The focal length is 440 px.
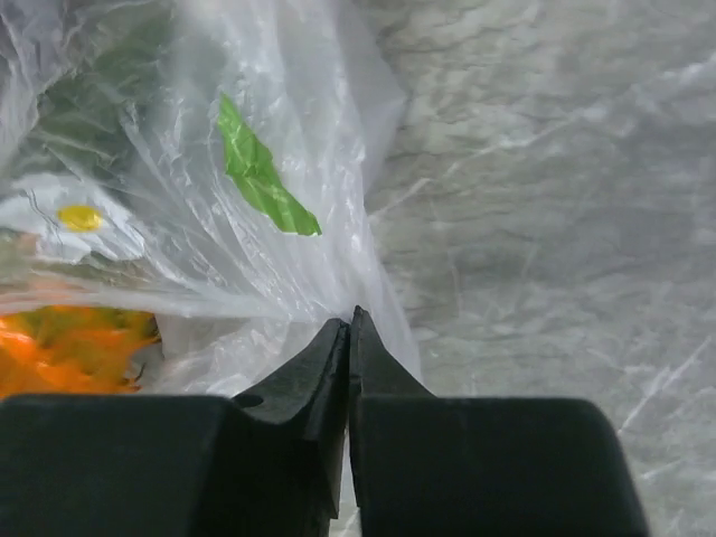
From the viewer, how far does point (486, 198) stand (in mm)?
192

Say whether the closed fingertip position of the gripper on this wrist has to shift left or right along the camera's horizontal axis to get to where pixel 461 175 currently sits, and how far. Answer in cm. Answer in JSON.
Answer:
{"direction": "right", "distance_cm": 4.6}

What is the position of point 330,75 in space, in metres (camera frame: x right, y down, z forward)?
(-0.014, -0.076, 0.174)

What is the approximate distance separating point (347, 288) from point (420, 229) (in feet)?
0.147

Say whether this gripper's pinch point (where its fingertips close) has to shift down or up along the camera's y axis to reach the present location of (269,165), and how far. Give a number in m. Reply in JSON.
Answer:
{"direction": "up", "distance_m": 0.060}

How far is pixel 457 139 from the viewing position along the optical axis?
7.27 inches

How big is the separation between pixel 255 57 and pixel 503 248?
13.2cm

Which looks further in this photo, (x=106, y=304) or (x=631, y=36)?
(x=106, y=304)

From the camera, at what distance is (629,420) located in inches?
8.70

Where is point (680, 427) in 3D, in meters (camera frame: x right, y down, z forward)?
(0.158, 0.081, 0.219)

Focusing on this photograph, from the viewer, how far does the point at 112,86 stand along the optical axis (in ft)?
0.590

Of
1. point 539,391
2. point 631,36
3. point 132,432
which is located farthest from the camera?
point 539,391

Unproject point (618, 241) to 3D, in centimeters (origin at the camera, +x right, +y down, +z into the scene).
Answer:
(11.0, -1.1, 19.1)

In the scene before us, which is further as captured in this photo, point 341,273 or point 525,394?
point 525,394

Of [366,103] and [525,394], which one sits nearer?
[366,103]

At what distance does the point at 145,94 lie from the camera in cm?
18.1

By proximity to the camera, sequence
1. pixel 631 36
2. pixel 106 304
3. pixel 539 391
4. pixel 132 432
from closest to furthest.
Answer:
1. pixel 132 432
2. pixel 631 36
3. pixel 106 304
4. pixel 539 391

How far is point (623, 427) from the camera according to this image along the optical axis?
223mm

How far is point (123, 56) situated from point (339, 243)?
0.381 feet

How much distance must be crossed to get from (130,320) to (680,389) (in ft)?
0.864

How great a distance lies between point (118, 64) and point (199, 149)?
0.047 m

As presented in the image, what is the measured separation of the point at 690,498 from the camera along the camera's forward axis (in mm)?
232

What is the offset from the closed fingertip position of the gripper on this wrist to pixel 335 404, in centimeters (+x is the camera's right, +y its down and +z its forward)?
(0.0, 0.6, -7.0)

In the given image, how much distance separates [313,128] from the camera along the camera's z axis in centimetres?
18.0

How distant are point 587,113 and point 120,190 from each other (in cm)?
19.5

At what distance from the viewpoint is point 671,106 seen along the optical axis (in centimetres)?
17.1

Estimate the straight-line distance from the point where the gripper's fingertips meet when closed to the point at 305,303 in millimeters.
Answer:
40
